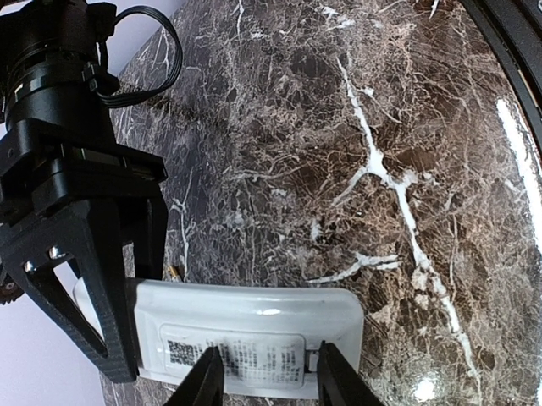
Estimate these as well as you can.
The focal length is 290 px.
Prompt: Using depth, how far is the spot at pixel (427, 329) from the spot at pixel (63, 86)?
Response: about 0.242 metres

Prompt: What's the camera's distance to the spot at pixel (90, 110)?
Response: about 0.114 metres

Prompt: What is the depth value of the spot at pixel (105, 319)?
Response: about 0.095 metres

Prompt: How much farther than the spot at pixel (63, 86) is the spot at pixel (369, 364) from the camera?
Response: about 0.067 metres

Prompt: Checking: how far is the spot at pixel (114, 156) from my camera right now?
Response: about 0.115 metres

Prompt: Now find how far the spot at pixel (293, 394) is from the spot at pixel (369, 364).
Response: about 0.104 metres

Prompt: How much distance separates the camera from the spot at pixel (293, 394)?
Response: about 0.097 metres

